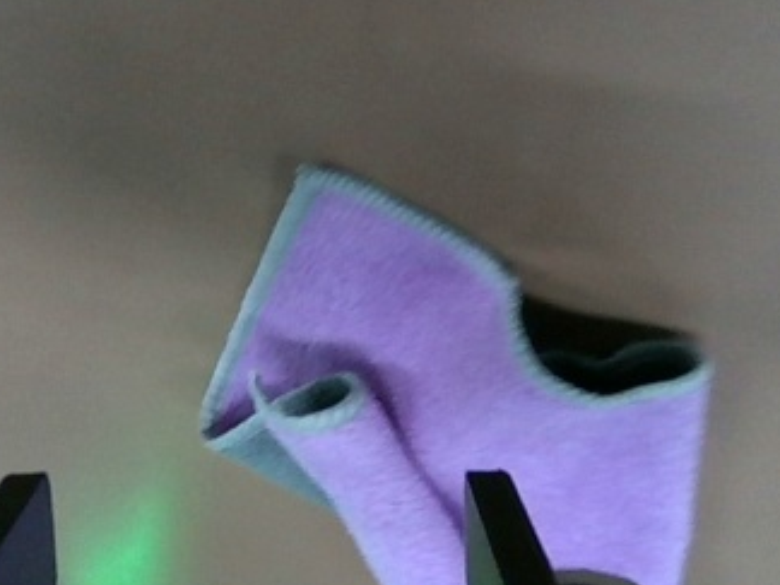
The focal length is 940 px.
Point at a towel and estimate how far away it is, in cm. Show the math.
Location: (388, 369)
Endpoints: (228, 344), (682, 566)
Size in pixels = sqrt((682 - 228)^2 + (566 - 344)^2) = 505 px
Real size ≈ 14.4 cm
Distance from the camera = focal length * real size / size in pixels = 940 * 14.4 / 505 = 26.8 cm
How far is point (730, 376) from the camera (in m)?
0.229
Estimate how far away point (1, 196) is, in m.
0.275
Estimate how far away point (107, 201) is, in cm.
26.1
